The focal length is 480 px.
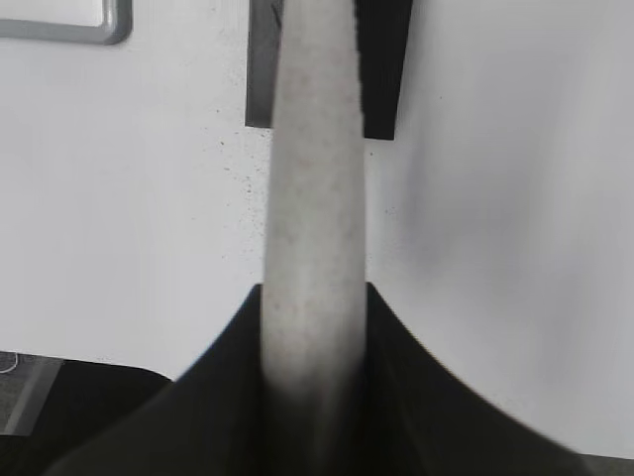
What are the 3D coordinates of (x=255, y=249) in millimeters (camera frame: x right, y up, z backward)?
(-37, -17, -280)

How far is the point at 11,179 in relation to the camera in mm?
273

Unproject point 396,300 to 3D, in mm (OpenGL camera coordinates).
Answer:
(46, -48, -287)

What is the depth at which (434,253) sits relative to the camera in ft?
0.905

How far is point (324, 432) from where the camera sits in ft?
0.253

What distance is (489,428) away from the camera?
0.209ft

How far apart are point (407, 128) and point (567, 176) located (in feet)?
0.289

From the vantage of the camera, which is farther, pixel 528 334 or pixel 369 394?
pixel 528 334

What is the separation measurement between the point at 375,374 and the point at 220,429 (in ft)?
0.093

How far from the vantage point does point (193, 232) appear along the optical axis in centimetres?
27.9

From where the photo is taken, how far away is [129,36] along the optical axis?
244 millimetres

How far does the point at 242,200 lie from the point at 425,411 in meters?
0.214

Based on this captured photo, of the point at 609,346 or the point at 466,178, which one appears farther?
the point at 609,346

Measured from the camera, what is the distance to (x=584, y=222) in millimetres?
266

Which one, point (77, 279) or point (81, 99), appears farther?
point (77, 279)

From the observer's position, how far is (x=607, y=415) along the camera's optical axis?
1.001 feet

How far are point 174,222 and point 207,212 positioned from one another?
0.020 m
